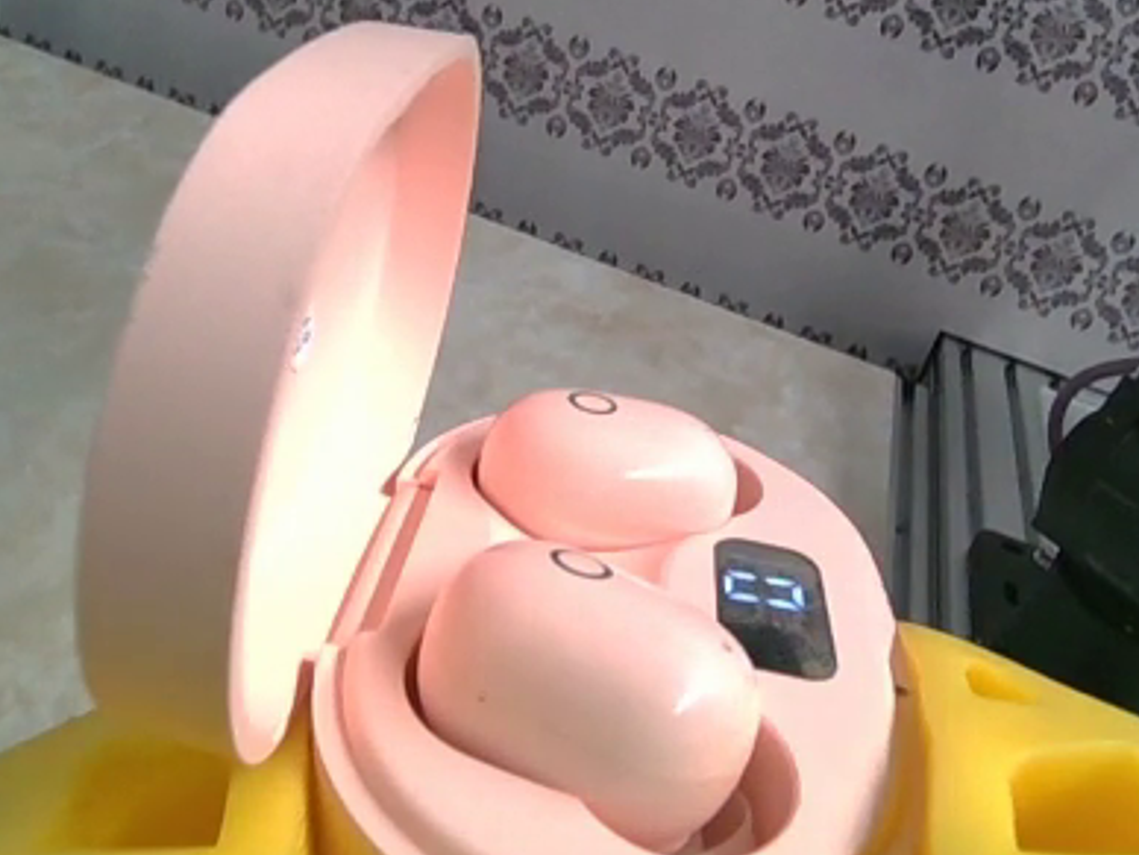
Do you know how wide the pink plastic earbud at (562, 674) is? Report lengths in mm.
13
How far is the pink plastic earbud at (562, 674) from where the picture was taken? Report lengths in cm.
6.6
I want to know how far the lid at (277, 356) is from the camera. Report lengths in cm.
5.3
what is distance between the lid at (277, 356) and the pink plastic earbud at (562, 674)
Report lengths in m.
0.027
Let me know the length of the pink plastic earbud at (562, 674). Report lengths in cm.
2.1
